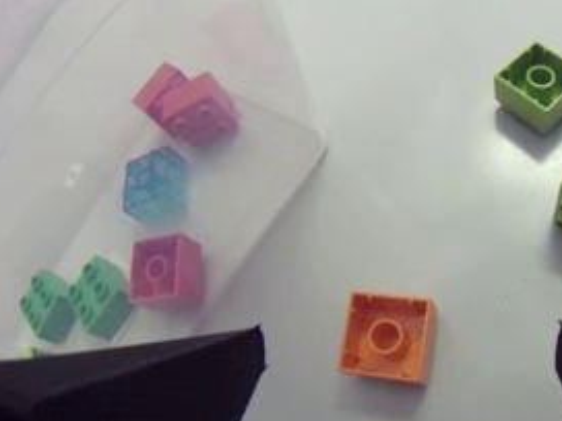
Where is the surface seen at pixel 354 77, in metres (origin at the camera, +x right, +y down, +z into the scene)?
(0.038, -0.074, 0.250)

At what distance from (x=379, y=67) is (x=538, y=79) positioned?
8.9 cm

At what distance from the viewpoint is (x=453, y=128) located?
0.211m

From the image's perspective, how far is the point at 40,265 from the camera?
13.7cm

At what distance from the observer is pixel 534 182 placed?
183 millimetres

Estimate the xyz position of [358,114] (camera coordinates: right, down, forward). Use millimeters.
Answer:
(39, -50, 238)

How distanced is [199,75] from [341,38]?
141 millimetres

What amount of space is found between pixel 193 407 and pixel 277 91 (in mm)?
142

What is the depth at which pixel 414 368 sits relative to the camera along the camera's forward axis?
16.1 centimetres

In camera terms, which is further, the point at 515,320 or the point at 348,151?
the point at 348,151

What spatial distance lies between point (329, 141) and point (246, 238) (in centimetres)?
6.5

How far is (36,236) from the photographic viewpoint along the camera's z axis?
0.131 metres

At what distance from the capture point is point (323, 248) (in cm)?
21.5

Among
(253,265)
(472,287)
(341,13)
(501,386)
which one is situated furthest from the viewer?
(341,13)

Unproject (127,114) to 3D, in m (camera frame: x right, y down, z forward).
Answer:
(-0.049, -0.029, 0.139)

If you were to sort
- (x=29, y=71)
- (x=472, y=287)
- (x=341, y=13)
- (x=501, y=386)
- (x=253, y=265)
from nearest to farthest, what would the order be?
(x=29, y=71) → (x=501, y=386) → (x=472, y=287) → (x=253, y=265) → (x=341, y=13)

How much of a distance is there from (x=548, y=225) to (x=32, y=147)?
19.2cm

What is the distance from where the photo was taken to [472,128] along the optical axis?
0.207 meters

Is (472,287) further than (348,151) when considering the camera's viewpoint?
No

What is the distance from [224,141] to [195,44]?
0.045 meters

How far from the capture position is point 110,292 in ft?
0.552

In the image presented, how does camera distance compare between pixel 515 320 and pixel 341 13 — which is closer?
pixel 515 320

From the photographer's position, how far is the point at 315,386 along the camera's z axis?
7.49 inches
